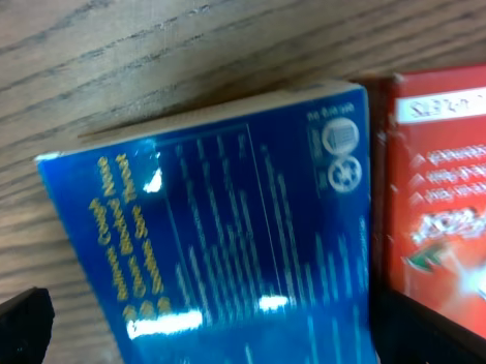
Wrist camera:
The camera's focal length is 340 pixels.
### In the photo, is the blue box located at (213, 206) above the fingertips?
yes

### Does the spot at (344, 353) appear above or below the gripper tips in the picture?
below

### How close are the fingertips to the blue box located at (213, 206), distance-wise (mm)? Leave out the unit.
33

